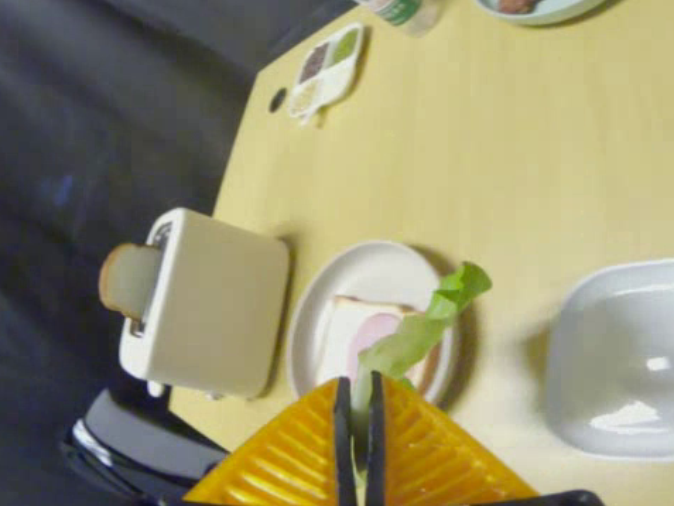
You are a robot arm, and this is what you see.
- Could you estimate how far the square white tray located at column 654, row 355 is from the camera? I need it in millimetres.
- I'd say 232 mm.
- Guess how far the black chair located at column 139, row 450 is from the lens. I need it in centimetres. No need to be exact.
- It's 78 cm away.
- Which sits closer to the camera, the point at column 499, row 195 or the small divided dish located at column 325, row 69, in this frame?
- That's the point at column 499, row 195.
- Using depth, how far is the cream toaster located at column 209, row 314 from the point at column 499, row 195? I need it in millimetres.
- My estimate is 336 mm.
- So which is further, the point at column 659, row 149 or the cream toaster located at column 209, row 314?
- The cream toaster located at column 209, row 314 is further.
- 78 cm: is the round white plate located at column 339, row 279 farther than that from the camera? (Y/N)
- N
